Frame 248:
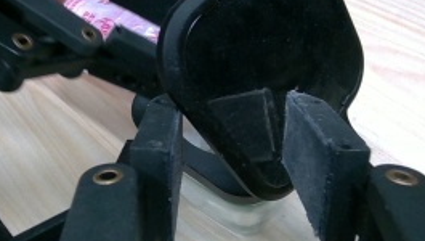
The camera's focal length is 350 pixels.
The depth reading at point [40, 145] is 242 mm.
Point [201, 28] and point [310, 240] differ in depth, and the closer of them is point [201, 28].
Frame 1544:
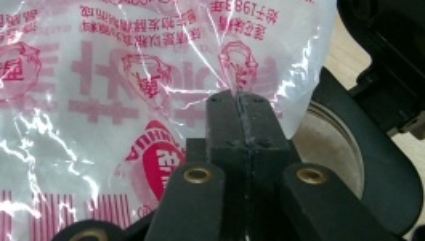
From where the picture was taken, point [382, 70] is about 119 mm away.
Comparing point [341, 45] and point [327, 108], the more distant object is point [341, 45].
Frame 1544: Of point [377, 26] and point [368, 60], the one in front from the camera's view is point [377, 26].
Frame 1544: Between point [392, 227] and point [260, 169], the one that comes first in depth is point [260, 169].
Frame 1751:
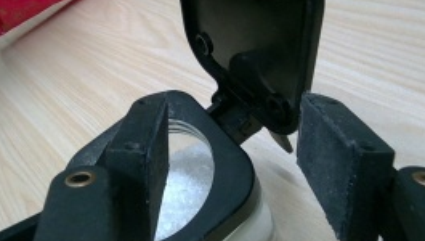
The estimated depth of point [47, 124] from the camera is 302 mm.
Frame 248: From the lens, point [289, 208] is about 209 mm away.
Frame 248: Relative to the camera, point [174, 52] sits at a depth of 95 mm.
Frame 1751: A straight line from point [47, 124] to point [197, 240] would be 225 mm long.
